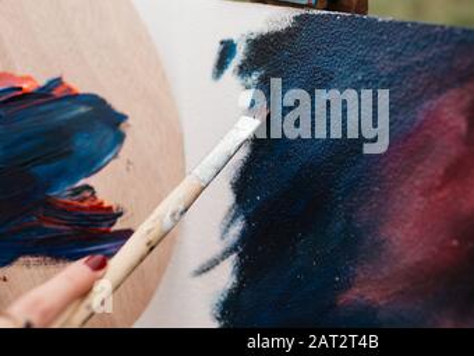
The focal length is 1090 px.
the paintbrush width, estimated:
0.5 in
